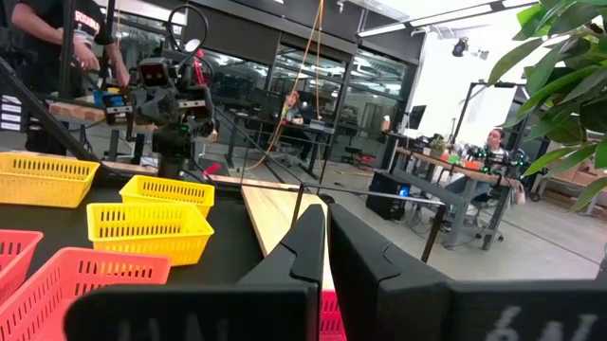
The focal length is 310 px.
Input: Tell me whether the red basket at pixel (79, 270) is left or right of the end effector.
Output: Left.
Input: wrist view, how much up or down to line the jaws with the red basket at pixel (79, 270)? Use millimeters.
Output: Down 161 millimeters.
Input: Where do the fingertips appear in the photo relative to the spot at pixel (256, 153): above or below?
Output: Below.
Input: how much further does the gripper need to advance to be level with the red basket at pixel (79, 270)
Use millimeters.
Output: 176 millimeters.
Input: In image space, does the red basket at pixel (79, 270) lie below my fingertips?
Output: Yes.
